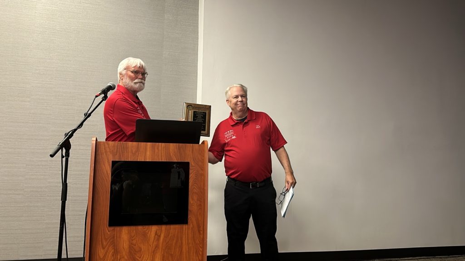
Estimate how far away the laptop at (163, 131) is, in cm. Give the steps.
Edge pixels: (135, 130), (201, 132)
True size across the line of sight ≈ 35.8 cm
Apparent size = √((201 − 135)² + (132 − 130)²) = 66 px
Focal length ≈ 340 px
Depth = focal length × true size ÷ apparent size = 340 × 35.8 ÷ 66 = 184.4 cm
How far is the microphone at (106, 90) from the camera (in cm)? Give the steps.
Edge pixels: (95, 97), (113, 83)
True size across the line of sight ≈ 14.1 cm
Apparent size = √((113 − 95)² + (97 − 83)²) = 23 px
Depth = focal length × true size ÷ apparent size = 340 × 14.1 ÷ 23 = 208.4 cm
